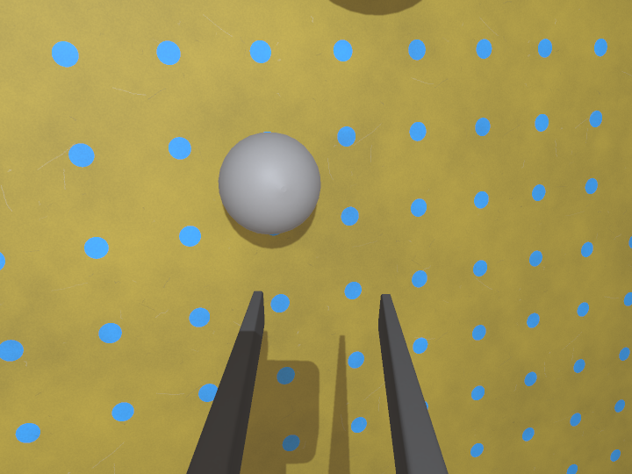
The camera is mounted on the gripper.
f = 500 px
Operator: I'd like to know the distance between point (331, 13) and the ball at (269, 183). Answer in centimeters. Tell me briefly.
Robot: The distance is about 11 centimeters.
Operator: How far away does the ball at (269, 183) sit from the point where this was shot in centimeters? Tell me briefly.
Robot: Around 22 centimeters.
Operator: What's the camera depth reading for point (355, 118) in centimeters? Tell me briefly.
Robot: I'd say 28 centimeters.
Operator: Is point (577, 348) farther from the camera than point (287, 422), or is it the other way around? Tell me briefly.
Robot: Point (577, 348), I'd say.
Operator: Point (309, 377): less than 50 centimeters from camera? Yes or no?
Robot: yes
Operator: How far do you reckon point (325, 152) is from point (309, 377) in centimeters? Tell me briefly.
Robot: Approximately 14 centimeters.
Operator: Is point (325, 152) in excess of 10 centimeters from the lens? Yes or no?
Robot: yes
Operator: point (535, 369) or point (331, 13) nearer to camera
Tell me briefly.
Robot: Should be point (331, 13).
